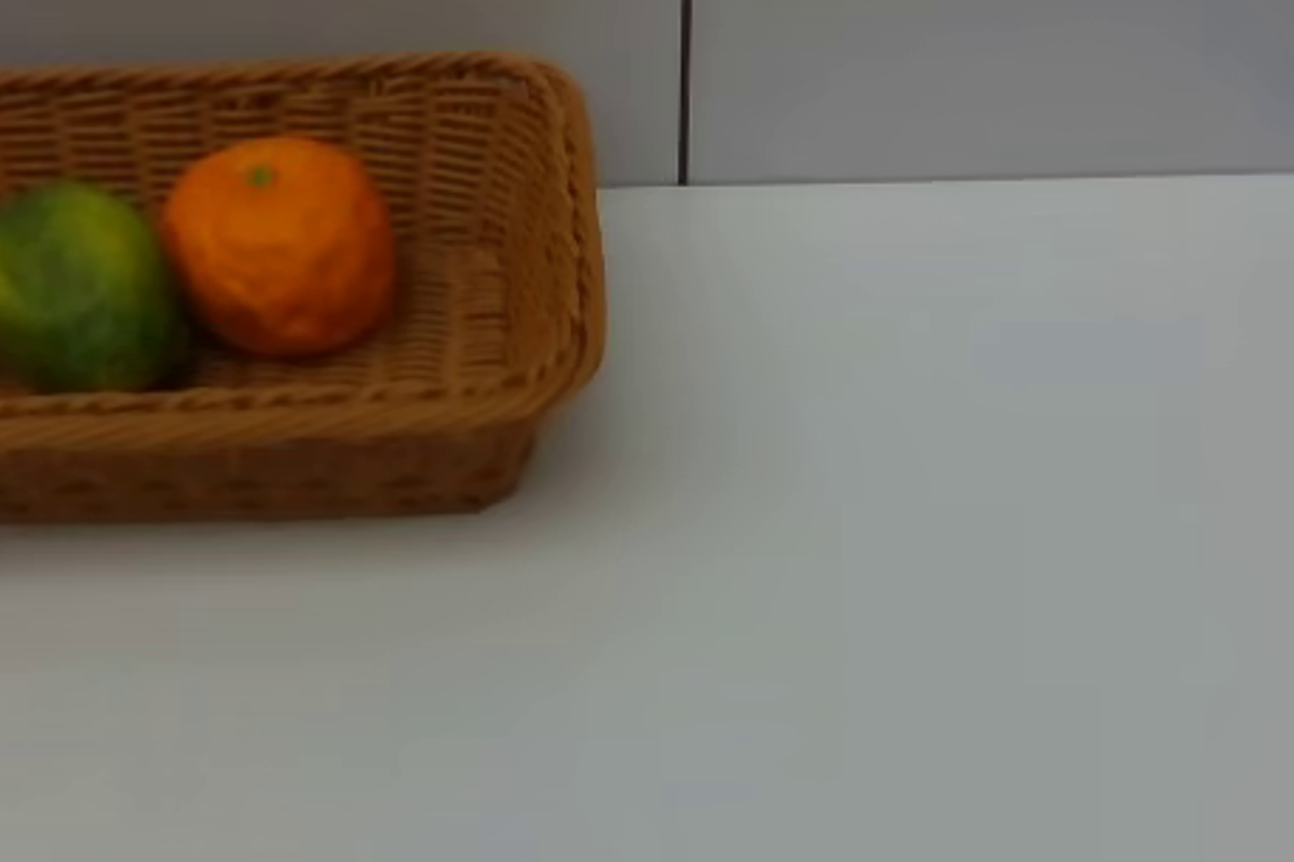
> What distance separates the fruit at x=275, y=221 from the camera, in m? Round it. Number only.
0.54
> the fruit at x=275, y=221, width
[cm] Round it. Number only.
7
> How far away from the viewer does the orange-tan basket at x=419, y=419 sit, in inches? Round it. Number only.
19
